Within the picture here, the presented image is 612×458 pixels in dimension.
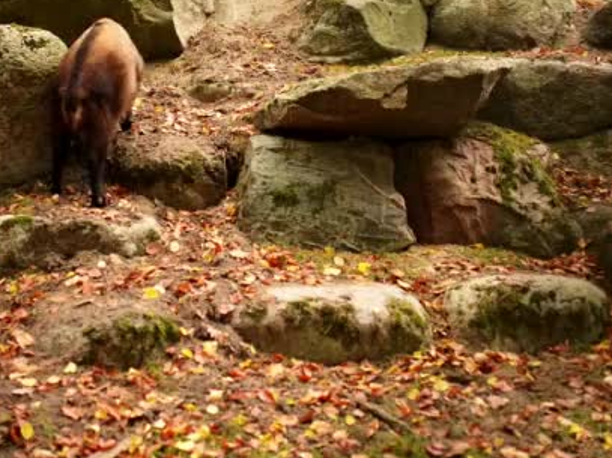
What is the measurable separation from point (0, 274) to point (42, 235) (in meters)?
0.54

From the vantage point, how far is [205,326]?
6.81m

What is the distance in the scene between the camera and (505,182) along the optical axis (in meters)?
9.43

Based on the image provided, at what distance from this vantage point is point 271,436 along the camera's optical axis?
19.0 ft

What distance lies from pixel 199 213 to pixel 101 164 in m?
1.25

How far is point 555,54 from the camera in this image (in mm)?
11400

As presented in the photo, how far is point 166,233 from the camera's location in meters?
8.12

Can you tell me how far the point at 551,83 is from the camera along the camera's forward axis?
35.1 feet

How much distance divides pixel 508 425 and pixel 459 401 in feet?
1.37

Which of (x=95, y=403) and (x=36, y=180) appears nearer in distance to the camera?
(x=95, y=403)

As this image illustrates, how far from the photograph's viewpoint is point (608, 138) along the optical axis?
10680mm

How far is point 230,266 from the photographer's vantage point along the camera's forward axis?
7689 millimetres

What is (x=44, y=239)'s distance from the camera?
7475mm

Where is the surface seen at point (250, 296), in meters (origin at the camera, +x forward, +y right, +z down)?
(7.17, -0.50, 0.61)

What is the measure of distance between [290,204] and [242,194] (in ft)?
1.87

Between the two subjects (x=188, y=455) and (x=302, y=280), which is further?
(x=302, y=280)

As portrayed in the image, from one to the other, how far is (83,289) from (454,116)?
4.46 metres

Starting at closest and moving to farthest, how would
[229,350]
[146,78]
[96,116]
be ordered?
[229,350] → [96,116] → [146,78]

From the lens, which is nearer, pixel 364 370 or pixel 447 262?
pixel 364 370

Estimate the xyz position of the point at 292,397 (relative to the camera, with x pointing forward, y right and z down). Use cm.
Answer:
(628, -11, 132)

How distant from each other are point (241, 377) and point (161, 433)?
98 cm

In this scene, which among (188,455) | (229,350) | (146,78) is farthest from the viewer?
(146,78)

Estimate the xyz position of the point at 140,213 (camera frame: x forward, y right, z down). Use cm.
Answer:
(821, -172, -16)
